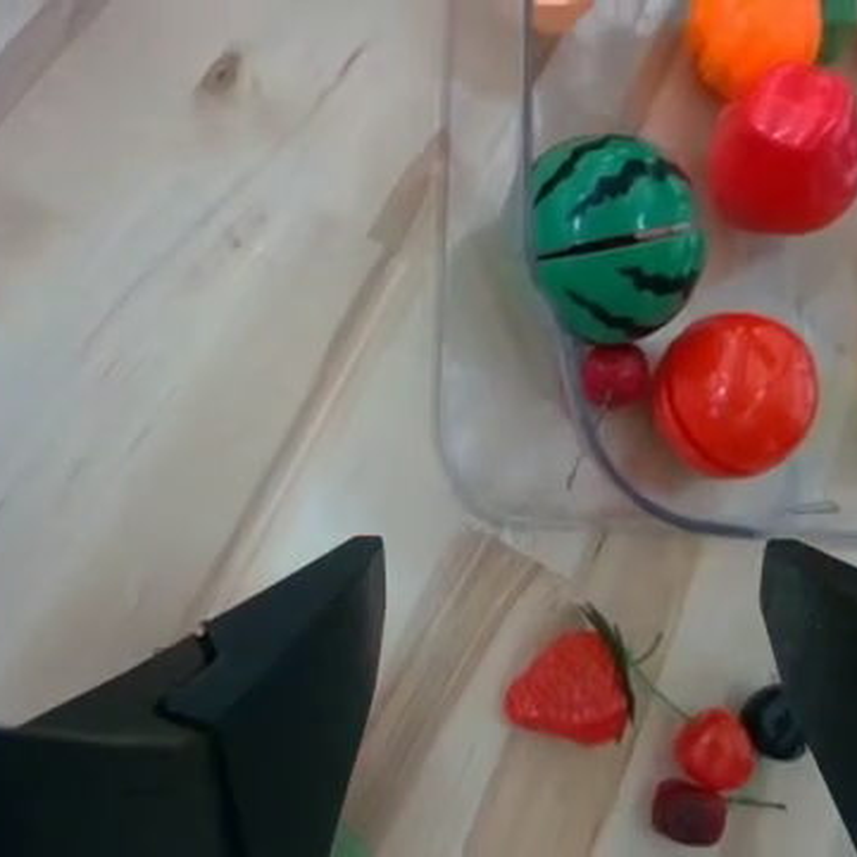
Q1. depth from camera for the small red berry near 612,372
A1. about 25.0 centimeters

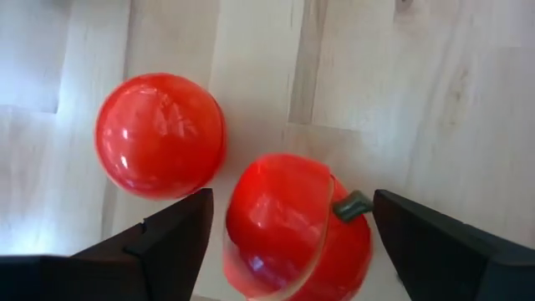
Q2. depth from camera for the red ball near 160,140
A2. about 10.0 centimeters

